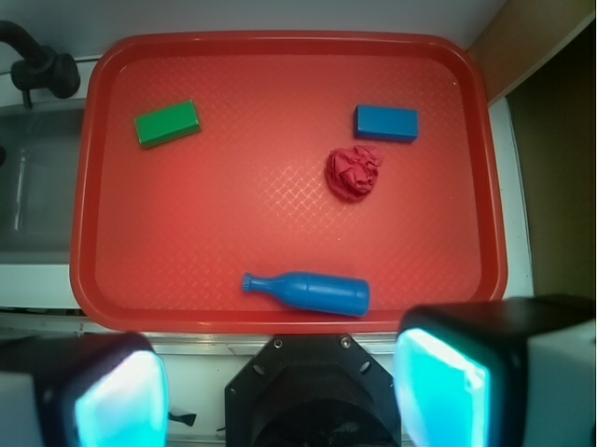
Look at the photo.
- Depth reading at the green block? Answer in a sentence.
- In this image, the depth of the green block is roughly 11.7 in.
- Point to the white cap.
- I can't find the white cap in this picture.
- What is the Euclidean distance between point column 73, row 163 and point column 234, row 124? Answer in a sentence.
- The distance from point column 73, row 163 to point column 234, row 124 is 7.1 in.
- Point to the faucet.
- column 38, row 63
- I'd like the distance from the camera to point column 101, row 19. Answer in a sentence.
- The camera is separated from point column 101, row 19 by 11.4 in.
